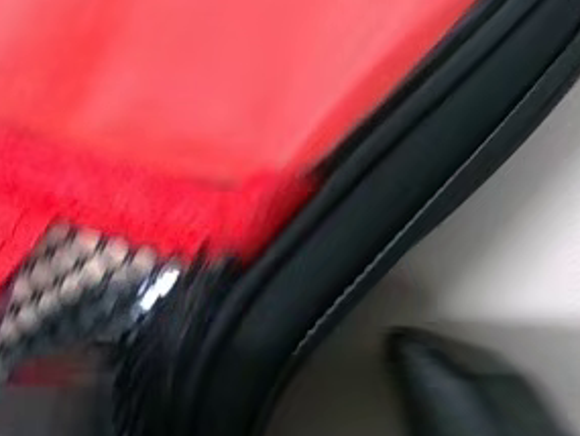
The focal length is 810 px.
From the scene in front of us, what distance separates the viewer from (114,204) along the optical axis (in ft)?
0.303

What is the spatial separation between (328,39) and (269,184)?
0.018 m

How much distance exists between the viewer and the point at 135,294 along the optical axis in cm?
8.8

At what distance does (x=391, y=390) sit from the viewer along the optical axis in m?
0.101

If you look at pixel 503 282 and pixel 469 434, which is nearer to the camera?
pixel 469 434

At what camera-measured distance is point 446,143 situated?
3.41 inches

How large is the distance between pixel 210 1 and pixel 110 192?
27 mm

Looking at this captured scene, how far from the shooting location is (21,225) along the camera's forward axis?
0.312 feet

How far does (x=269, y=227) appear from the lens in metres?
0.085

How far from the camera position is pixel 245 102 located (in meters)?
0.093

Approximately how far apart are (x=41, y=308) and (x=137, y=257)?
1.4cm

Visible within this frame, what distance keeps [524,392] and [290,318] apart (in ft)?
0.080

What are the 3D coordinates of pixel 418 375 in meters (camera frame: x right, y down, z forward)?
(0.013, 0.017, 0.086)

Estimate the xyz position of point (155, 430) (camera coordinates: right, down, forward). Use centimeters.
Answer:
(-1.5, 2.3, 8.5)

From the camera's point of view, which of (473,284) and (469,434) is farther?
(473,284)

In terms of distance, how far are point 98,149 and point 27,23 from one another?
0.076ft

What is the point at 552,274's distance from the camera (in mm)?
107

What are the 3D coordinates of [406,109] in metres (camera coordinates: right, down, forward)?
(0.011, -0.011, 0.084)

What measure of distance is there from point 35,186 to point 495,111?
0.176 ft

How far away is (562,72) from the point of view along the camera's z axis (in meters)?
0.092
